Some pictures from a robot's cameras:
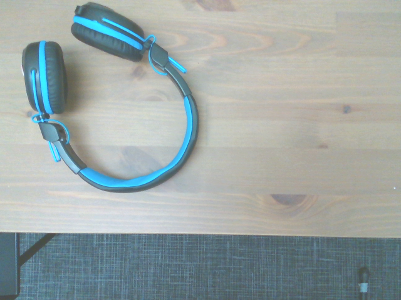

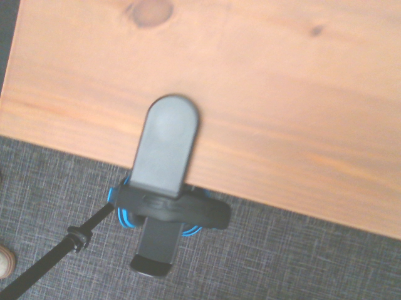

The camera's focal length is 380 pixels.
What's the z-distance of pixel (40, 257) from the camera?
107.6 centimetres, roughly.
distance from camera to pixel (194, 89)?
26.7 centimetres or so.
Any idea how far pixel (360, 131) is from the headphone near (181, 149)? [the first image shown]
The distance is about 17.7 centimetres.
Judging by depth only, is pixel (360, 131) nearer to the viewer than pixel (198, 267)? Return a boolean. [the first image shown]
True
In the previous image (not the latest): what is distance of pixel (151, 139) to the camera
37.7 centimetres.
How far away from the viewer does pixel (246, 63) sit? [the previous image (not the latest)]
About 37.9 centimetres from the camera.
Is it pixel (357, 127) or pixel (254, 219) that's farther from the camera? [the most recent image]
Pixel (254, 219).
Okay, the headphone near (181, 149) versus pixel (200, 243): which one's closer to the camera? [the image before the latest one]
That would be the headphone near (181, 149).
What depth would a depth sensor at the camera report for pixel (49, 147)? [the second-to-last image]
About 37.6 centimetres.
